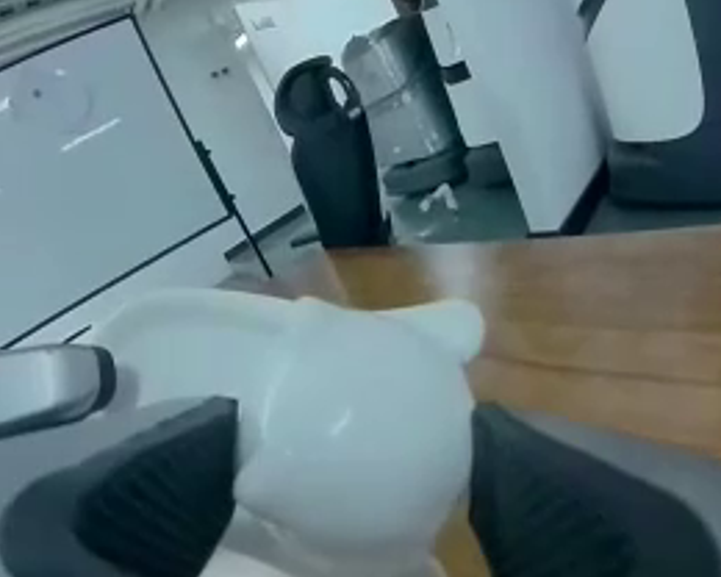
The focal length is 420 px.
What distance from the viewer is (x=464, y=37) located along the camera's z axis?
102.3cm

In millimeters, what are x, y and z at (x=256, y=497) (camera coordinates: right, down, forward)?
(-24, 51, 97)

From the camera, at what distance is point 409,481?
9.5 cm

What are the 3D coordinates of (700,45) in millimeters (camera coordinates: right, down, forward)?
(877, -566, 775)

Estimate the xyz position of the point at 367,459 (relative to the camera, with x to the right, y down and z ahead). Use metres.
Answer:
(0.002, 0.038, 0.093)

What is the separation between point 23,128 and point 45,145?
10.0 centimetres

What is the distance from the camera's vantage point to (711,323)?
0.943 ft

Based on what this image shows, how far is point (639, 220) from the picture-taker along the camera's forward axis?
3.845 feet

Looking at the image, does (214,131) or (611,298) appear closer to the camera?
(611,298)

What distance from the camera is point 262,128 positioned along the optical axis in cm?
339.6

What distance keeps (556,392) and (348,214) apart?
0.74 metres

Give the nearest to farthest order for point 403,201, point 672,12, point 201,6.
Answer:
point 672,12 < point 403,201 < point 201,6

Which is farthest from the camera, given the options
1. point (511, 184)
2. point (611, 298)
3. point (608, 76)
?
point (511, 184)

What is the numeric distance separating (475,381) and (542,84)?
1155 millimetres

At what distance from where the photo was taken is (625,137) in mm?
1140

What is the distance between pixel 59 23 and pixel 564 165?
3.24 m

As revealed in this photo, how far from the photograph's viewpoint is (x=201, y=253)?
322.8 centimetres

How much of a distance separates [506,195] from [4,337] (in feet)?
6.99

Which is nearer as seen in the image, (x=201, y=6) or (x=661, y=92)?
(x=661, y=92)

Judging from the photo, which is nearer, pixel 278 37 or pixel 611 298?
pixel 611 298

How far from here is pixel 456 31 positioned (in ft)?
3.38

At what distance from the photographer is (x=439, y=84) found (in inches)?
85.53

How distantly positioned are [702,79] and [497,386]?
1.08 m
